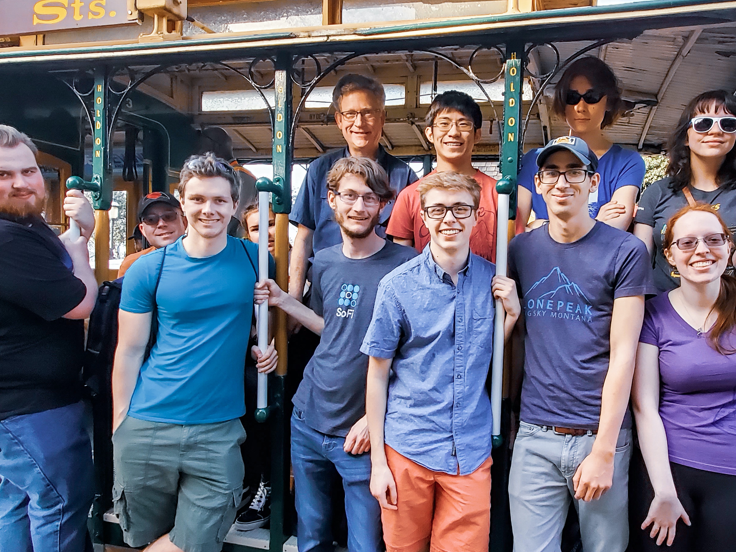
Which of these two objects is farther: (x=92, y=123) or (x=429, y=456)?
(x=92, y=123)

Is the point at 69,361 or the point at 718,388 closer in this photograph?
the point at 718,388

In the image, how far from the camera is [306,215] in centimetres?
281

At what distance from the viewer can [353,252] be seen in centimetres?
239

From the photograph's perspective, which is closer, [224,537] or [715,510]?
[715,510]

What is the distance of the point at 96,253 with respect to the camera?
3117 millimetres

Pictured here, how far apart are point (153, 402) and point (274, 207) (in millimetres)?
1039

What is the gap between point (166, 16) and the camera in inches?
113

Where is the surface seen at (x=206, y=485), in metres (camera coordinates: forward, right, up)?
(2.51, -0.70, -0.90)

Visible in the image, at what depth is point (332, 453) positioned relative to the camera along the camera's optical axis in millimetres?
2342

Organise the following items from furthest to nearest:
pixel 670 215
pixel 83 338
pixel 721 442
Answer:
pixel 83 338, pixel 670 215, pixel 721 442

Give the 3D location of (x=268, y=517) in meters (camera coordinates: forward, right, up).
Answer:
(3.03, -0.51, -1.25)

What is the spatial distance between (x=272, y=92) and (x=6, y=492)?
337cm

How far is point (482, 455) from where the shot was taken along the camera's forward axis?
2143mm

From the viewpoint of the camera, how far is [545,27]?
7.98ft

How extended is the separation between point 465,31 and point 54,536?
2.84 meters

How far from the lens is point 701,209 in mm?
2098

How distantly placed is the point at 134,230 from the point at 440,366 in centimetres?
321

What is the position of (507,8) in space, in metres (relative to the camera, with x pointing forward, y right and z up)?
(3.48, 0.83, 1.59)

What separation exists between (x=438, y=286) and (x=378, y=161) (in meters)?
0.88

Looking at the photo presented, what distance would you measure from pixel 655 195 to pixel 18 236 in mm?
2702

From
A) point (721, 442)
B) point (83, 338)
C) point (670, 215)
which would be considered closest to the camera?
point (721, 442)

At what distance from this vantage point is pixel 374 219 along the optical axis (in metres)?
2.33
